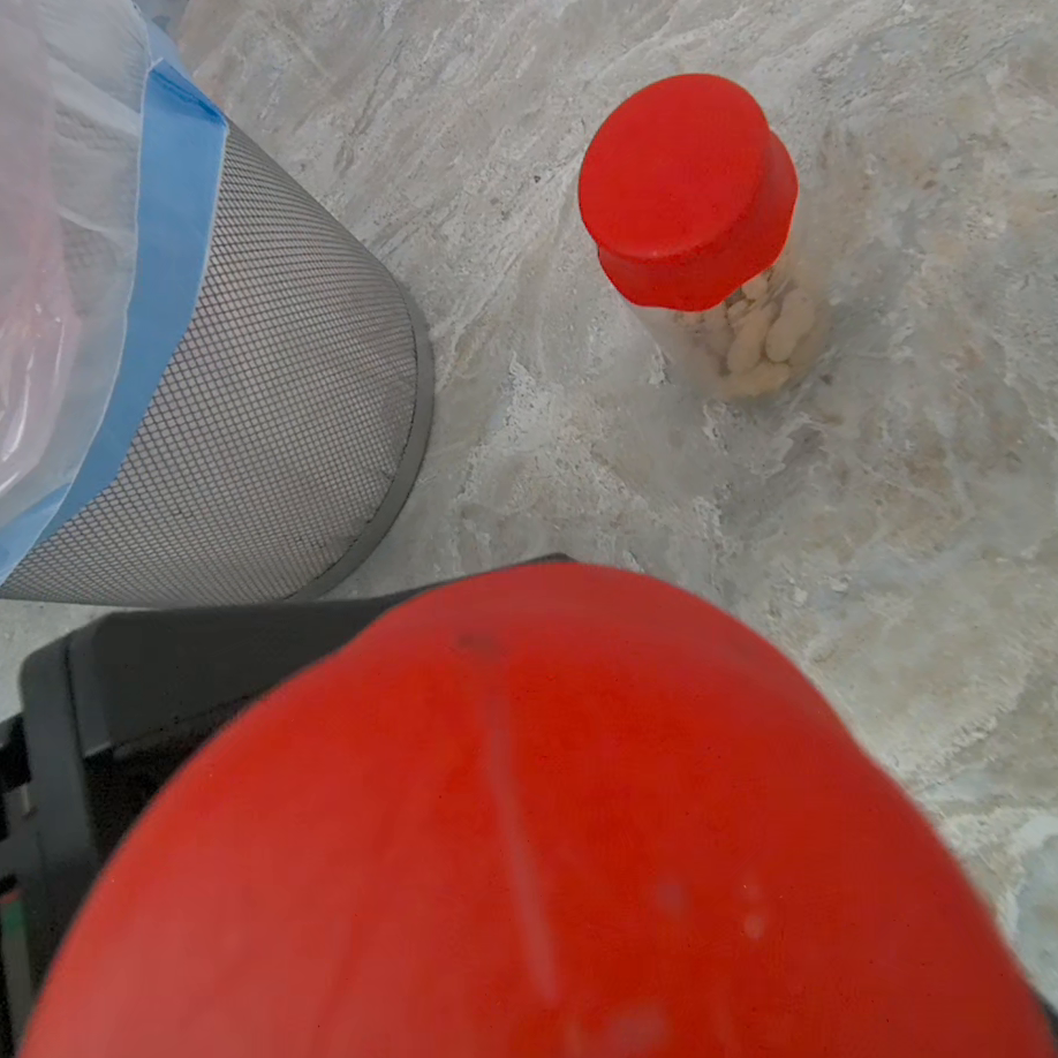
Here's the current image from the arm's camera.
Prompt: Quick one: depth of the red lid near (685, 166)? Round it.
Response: 0.25 meters.

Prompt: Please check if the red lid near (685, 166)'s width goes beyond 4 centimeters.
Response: Yes.

